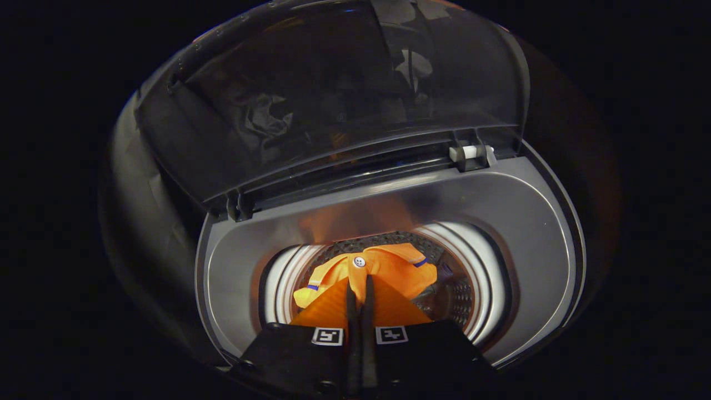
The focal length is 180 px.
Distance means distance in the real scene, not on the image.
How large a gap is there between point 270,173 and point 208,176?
0.271 ft

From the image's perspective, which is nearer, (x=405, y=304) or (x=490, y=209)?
(x=405, y=304)

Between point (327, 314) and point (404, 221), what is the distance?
0.115m

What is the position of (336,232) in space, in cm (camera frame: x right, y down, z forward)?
(-2.4, 2.8, 17.5)

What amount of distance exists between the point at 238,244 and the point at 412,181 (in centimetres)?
18.5

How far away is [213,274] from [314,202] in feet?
0.476

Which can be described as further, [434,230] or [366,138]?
[434,230]

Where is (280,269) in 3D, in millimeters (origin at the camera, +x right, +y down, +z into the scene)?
(-99, 89, 200)

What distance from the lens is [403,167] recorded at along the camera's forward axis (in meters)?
0.139

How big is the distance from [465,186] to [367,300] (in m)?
0.120

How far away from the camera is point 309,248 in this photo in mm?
205

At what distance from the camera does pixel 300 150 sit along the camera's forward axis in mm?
136

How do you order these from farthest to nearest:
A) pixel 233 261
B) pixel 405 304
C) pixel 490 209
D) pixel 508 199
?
pixel 233 261
pixel 490 209
pixel 508 199
pixel 405 304

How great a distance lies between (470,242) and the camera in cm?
16.3

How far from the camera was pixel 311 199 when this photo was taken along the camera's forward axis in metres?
0.149

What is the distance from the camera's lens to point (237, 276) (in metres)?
0.158

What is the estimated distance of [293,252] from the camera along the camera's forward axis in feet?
0.670

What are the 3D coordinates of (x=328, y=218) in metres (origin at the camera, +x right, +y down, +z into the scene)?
(-0.028, 0.011, 0.156)

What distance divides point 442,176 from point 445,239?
91 mm

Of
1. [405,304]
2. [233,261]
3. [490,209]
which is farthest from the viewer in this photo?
[233,261]

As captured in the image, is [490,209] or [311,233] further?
[311,233]

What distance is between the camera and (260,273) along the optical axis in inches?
7.48

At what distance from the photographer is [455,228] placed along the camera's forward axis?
176 mm
